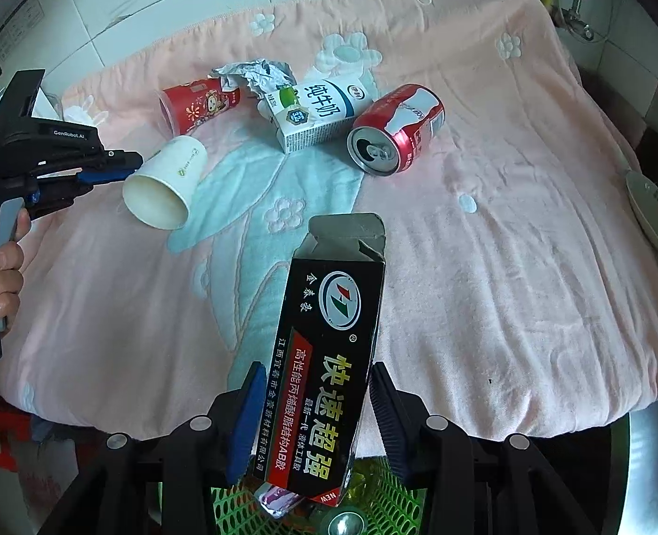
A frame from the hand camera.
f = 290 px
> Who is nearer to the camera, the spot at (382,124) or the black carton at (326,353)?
The black carton at (326,353)
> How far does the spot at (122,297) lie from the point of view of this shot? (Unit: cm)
22.2 cm
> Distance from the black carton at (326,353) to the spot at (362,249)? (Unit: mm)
43 mm
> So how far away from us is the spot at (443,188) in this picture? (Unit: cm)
25.8 cm
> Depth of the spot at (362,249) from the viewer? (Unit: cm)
11.4 cm
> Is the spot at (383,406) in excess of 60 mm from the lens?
Yes
